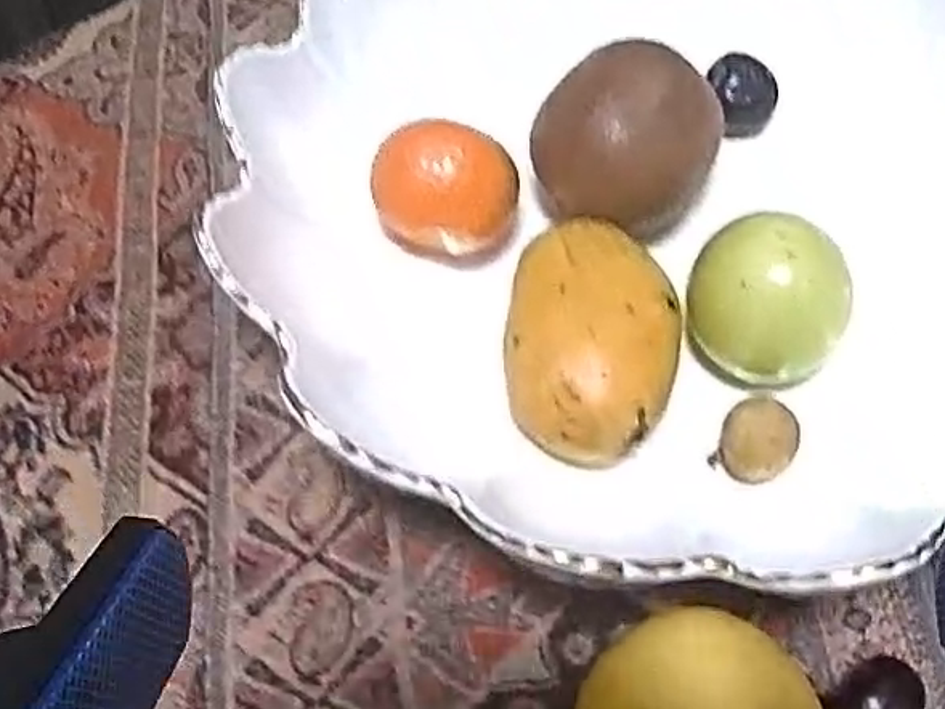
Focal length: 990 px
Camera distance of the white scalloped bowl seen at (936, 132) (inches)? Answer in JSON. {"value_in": 13.2}
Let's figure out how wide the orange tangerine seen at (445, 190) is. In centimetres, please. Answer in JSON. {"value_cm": 4.5}
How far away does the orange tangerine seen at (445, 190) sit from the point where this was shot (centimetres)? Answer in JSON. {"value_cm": 29.2}
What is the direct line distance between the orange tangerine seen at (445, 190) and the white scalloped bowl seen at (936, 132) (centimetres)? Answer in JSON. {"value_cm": 17.7}
